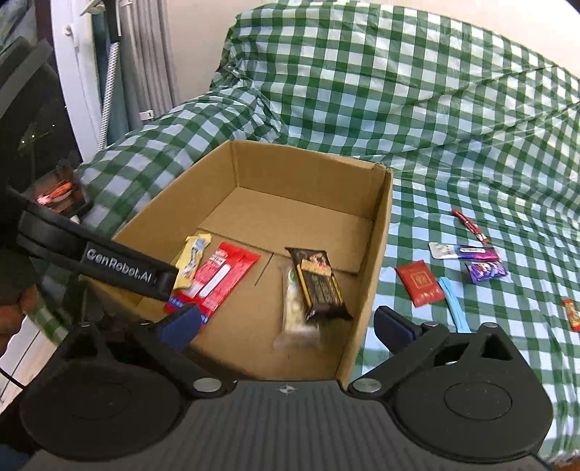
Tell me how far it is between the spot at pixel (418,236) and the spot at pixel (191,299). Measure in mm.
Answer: 387 mm
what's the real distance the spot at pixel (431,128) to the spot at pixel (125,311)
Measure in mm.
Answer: 658 mm
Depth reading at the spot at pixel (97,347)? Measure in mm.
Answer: 65 mm
